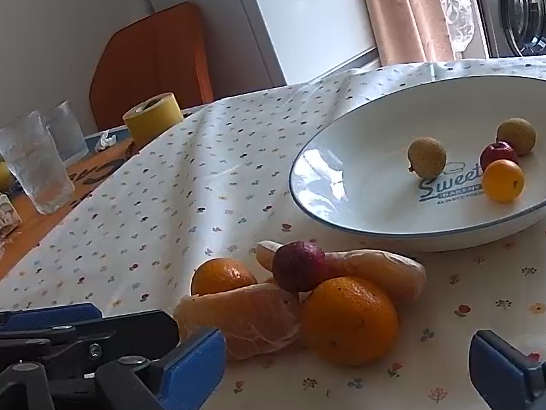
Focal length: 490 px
Suppose a toy car drives from the yellow tape roll straight to the photo's left side. Does it have to cross the middle of the photo?
Answer: no
With x increasing toward the image's left edge, which of the yellow tape roll or the red fruit seen at (299, 262) has the smaller x?
Answer: the red fruit
Scanning upward from the bottom edge of the image, which of the red fruit seen at (299, 262) or the yellow tape roll do you hit last?
Answer: the yellow tape roll
